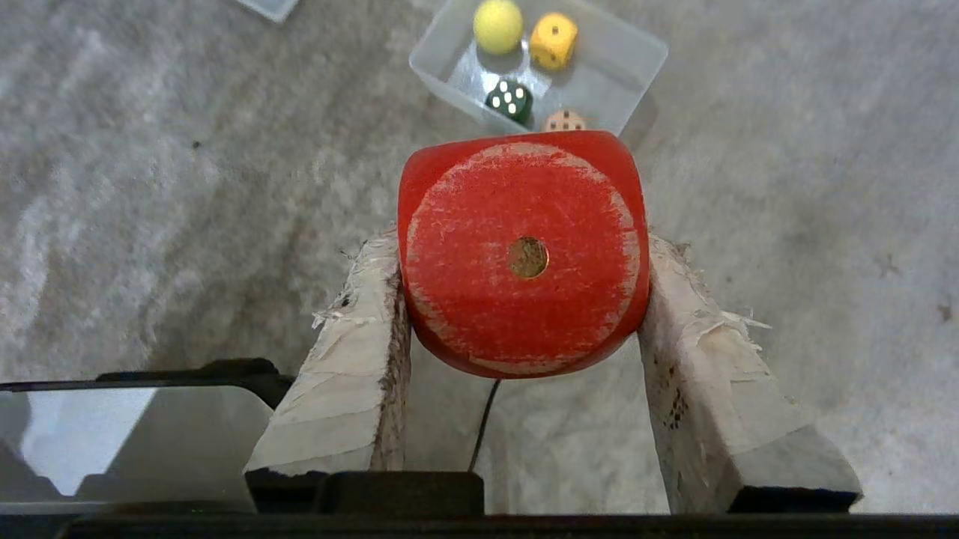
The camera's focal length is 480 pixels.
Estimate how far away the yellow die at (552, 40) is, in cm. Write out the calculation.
True span ≈ 5.7 cm
Edge pixels: (530, 35), (575, 46)
Span in pixels = √((575 - 530)² + (46 - 35)²) = 46 px
Distance = focal length · true span / span in pixels = 480 · 5.7 / 46 = 59.5 cm
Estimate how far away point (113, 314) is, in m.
0.660
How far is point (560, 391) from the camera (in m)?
0.605
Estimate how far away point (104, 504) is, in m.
0.378
